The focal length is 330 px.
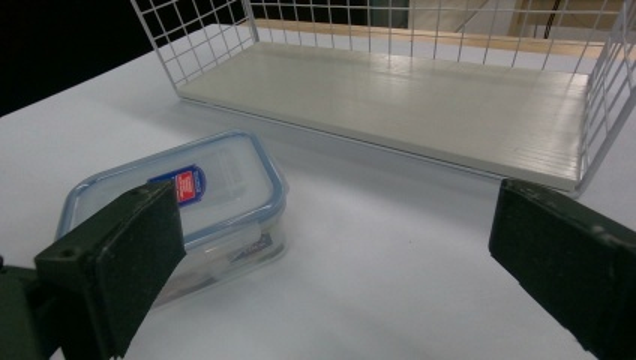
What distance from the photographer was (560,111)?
0.257 meters

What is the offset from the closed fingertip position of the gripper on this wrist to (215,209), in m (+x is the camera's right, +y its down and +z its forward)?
(-0.062, 0.009, 0.058)

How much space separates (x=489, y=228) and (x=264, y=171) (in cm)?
13.9

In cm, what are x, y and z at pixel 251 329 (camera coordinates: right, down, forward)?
(-3.5, 8.0, 17.4)

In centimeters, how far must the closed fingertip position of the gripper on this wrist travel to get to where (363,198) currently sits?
12.2

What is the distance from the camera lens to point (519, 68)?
31.7 cm

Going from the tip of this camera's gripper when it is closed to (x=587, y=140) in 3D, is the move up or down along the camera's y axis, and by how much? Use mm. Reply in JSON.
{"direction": "up", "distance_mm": 34}

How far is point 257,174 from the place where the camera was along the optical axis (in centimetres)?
18.6

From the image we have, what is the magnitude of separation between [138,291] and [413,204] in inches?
7.20

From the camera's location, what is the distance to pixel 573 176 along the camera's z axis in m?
0.202

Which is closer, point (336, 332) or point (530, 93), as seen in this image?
point (336, 332)

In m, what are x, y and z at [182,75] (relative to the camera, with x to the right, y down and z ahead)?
(-0.190, -0.146, 0.456)

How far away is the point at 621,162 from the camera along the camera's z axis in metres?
0.222

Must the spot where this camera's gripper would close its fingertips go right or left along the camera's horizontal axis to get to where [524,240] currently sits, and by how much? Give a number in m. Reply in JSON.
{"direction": "right", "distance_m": 0.044}

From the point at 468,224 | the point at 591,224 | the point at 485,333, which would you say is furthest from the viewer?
the point at 468,224

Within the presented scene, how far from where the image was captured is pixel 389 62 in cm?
36.8

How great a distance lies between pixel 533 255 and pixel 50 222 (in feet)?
1.067

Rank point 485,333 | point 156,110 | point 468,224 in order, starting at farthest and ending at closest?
1. point 156,110
2. point 468,224
3. point 485,333

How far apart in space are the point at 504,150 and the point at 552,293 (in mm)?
180

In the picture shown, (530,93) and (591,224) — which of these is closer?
(591,224)

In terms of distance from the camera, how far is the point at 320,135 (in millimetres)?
298

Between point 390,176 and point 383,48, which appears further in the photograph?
point 383,48

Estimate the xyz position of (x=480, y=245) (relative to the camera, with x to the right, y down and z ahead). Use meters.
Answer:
(0.095, 0.038, 0.190)

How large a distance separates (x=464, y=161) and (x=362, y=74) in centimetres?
16.7

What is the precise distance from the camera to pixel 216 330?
17.6cm

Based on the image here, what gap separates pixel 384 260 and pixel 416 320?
0.126 ft

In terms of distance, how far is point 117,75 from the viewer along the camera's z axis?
19.25 inches
